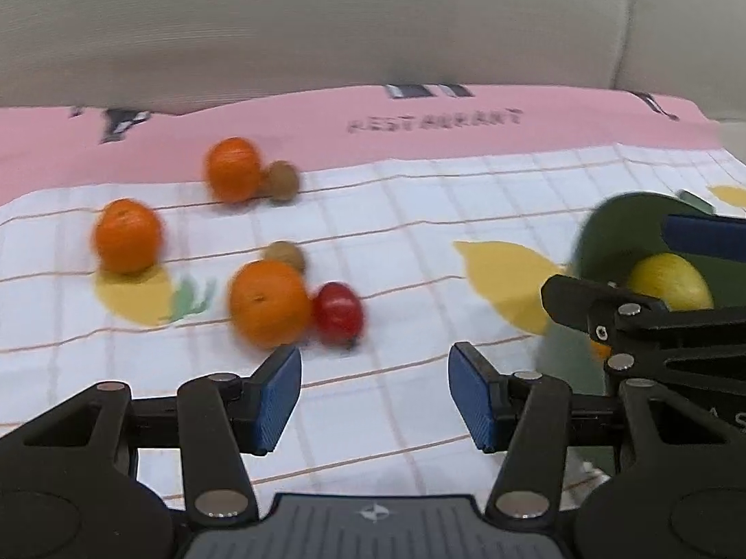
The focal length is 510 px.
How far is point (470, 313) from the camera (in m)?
0.306
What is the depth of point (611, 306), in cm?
16.3
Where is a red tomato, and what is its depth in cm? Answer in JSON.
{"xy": [338, 314], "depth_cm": 27.3}
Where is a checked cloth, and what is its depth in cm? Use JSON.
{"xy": [385, 221], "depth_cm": 35.2}
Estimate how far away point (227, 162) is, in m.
0.325
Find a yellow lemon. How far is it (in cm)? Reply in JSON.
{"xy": [670, 283], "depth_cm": 28.0}
